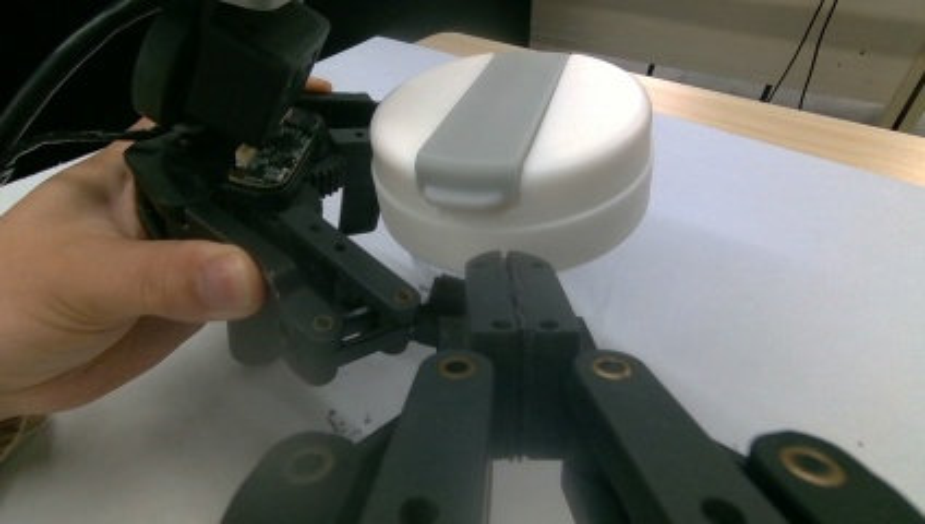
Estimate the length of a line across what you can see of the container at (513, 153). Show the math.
Actual span ≈ 7.1 cm
Edge pixels: (374, 166), (651, 155)
Span in the image = √((651 − 374)² + (166 − 155)²) = 277 px
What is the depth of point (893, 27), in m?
1.036
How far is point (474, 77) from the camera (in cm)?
14.7
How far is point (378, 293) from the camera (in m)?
0.120
